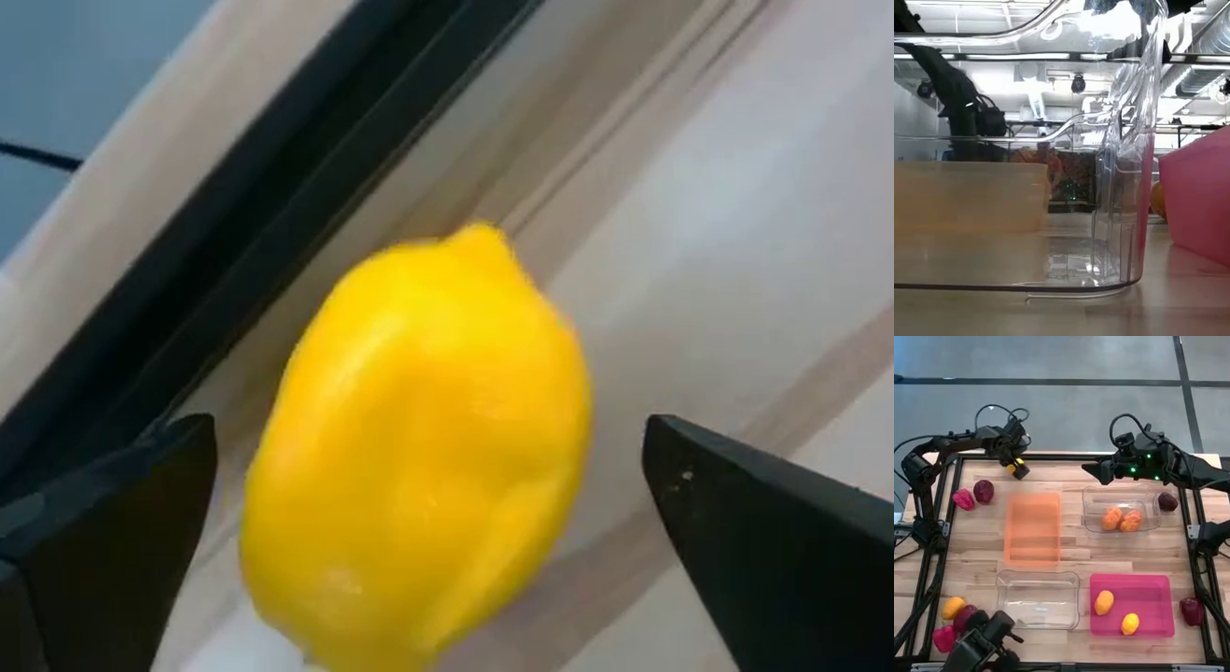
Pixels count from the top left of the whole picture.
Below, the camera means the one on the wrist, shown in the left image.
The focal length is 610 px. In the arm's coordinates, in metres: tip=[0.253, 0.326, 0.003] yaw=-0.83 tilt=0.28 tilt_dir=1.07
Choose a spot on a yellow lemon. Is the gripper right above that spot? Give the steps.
Yellow lemon: pixel (416, 448)
Going straight down, the gripper lands at: (438, 446)
Offset right in the image ≈ -0.003 m
Offset up in the image ≈ 0.008 m
Image right, in the arm's axes = (cos(yaw), sin(yaw)) = (cos(-0.83), sin(-0.83)) = (0.675, -0.738)
Image up, in the arm's axes = (-sin(yaw), cos(yaw)) = (0.738, 0.675)
Move = offset right × image right + offset up × image up = -0.003 × (0.675, -0.738) + 0.008 × (0.738, 0.675) = (0.004, 0.008) m
Target = tip + move = (0.253, 0.326) + (0.004, 0.008) = (0.257, 0.334) m
Length of the move = √(0.004² + 0.008²) = 0.009 m
Lined up (within 0.02 m)? 0.009 < 0.02, so yes
